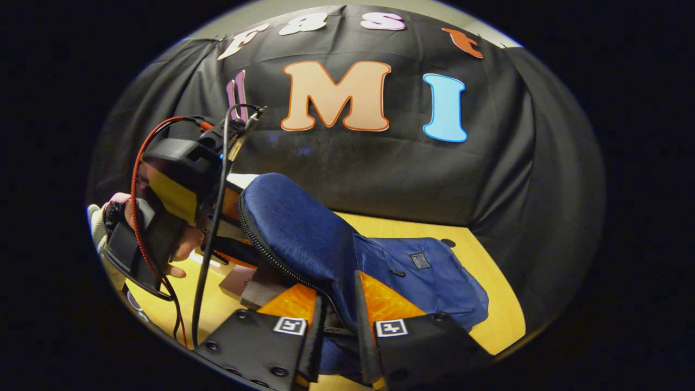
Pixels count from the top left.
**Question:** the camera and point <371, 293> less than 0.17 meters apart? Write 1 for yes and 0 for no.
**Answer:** 1

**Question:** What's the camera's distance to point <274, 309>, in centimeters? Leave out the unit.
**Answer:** 7.5

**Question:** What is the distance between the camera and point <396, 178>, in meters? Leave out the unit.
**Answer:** 0.583

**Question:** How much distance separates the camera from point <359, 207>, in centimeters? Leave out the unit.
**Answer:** 65.4

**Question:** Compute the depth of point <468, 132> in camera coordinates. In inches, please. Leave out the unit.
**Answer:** 18.0

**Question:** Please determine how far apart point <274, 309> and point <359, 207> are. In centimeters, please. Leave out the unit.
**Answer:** 58.7

